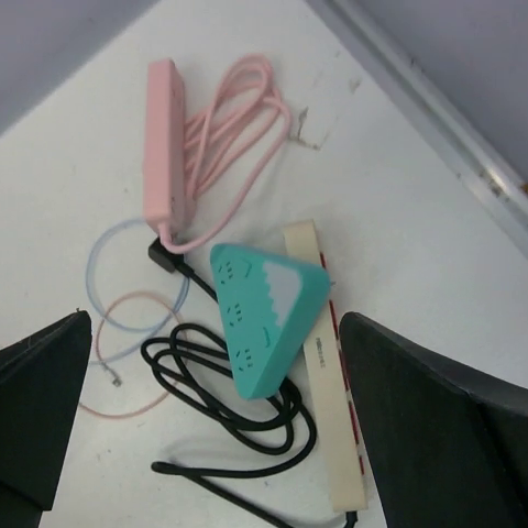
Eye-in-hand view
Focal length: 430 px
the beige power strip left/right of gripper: Right.
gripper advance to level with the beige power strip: 2 inches.
